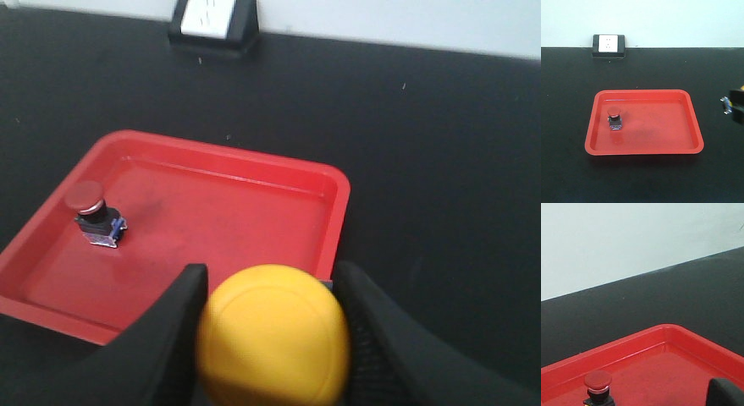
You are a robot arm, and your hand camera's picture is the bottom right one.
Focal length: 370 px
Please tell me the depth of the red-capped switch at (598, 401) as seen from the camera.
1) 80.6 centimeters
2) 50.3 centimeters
2)
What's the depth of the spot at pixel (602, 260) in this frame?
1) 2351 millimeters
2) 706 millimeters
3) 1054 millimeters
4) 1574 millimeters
3)
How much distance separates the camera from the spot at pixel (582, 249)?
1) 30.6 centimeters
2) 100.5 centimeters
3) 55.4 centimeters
2)
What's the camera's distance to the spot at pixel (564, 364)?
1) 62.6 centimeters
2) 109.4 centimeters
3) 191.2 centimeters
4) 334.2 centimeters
1)
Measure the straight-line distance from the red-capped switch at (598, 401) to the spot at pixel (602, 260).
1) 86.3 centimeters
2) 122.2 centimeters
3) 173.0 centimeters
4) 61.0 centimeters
4)
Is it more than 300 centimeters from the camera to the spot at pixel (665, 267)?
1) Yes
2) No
2)
